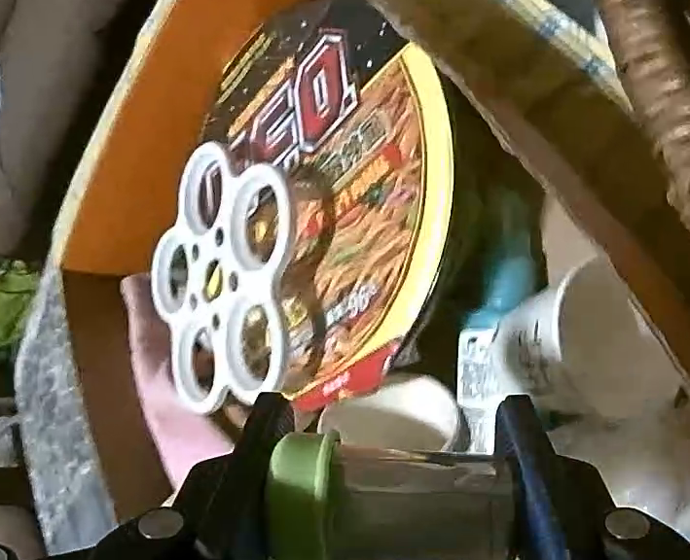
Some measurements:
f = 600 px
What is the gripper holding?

The gripper is holding a clear cylindrical container with a green lid.

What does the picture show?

A gripper holds a clear container with a green cap above an open cardboard box containing an instant noodle package, a white flower-shaped plastic piece with round holes, white cups and other items.

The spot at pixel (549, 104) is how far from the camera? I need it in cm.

I'd say 19.3 cm.

